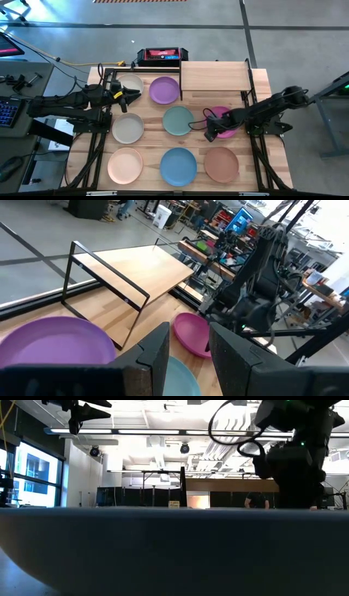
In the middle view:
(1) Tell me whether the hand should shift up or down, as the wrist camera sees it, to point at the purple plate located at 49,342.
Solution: It has to go down to point at the purple plate located at 49,342.
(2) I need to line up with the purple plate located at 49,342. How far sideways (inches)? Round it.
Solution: That's 11 inches left.
